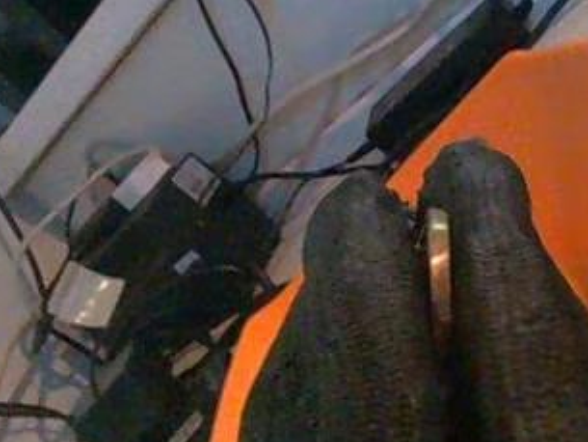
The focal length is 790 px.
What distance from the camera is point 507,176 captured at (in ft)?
0.290

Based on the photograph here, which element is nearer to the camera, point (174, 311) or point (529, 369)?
point (529, 369)

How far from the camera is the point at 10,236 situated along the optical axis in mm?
760

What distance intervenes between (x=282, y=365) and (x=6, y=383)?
670 millimetres

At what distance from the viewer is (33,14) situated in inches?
27.53

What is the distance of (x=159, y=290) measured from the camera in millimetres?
617

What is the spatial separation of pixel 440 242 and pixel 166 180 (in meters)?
0.552

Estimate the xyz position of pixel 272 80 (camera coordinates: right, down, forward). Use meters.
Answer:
(-0.017, -0.111, 0.617)

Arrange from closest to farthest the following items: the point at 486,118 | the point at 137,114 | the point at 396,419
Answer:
the point at 396,419 → the point at 486,118 → the point at 137,114

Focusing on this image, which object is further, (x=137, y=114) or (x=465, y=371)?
(x=137, y=114)

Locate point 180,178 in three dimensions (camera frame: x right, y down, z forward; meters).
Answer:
(-0.090, -0.034, 0.625)

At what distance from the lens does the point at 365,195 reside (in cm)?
9.0

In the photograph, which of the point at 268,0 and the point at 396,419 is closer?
the point at 396,419

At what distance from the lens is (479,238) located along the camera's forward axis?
0.078 metres

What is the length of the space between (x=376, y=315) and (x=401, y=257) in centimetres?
1.0

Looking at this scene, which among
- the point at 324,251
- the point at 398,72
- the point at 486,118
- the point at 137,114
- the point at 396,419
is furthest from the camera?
the point at 137,114

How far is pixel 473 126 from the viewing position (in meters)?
0.291

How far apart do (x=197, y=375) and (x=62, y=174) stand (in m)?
0.355

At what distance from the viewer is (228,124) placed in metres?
0.657

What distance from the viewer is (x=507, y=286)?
0.231 ft

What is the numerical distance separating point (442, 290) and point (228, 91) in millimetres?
576

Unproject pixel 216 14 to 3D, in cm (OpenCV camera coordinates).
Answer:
(-6.0, -15.8, 59.4)
